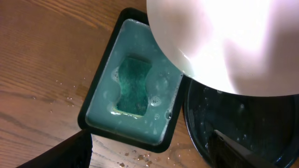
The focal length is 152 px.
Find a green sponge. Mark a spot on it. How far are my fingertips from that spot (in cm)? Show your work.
Where the fingertips would meet: at (149, 138), depth ≈ 9.5 cm
Green sponge: at (133, 87), depth ≈ 33.3 cm
Ahead = object depth − fingertip depth = 33.3 − 9.5 = 23.8 cm
Right of the fingertips ≈ -3.7 cm
Down from the fingertips ≈ -2.7 cm
Distance = √(ahead² + right² + down²) = √(23.8² + (-3.7)² + (-2.7)²) = 24.2 cm
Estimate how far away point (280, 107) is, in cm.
41.5
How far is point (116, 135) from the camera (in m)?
0.324
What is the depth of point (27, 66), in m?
0.308
